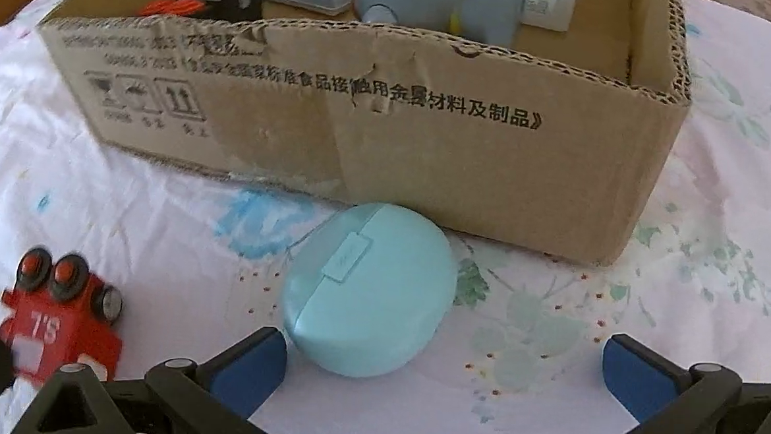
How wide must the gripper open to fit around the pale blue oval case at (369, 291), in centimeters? It measures about 5.6 cm.
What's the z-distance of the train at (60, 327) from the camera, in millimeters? It's about 117 mm away.
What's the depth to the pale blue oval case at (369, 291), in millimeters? 138 mm from the camera.
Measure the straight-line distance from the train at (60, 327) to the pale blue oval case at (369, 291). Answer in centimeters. 10.3 cm
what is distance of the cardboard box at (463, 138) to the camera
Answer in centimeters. Depth: 13.2 cm.
